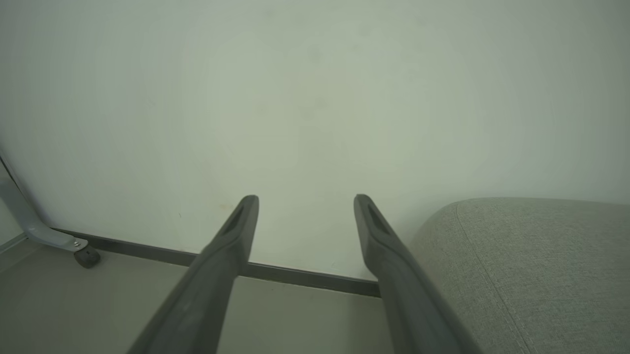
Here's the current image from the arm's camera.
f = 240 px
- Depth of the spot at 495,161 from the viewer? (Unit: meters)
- 0.343 m
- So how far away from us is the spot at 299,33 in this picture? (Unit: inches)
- 12.6 in
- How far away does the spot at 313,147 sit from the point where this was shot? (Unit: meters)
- 0.395 m
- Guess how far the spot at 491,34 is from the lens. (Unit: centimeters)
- 27.4 cm
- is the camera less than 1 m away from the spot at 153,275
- Yes
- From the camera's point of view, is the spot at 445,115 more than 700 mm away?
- No
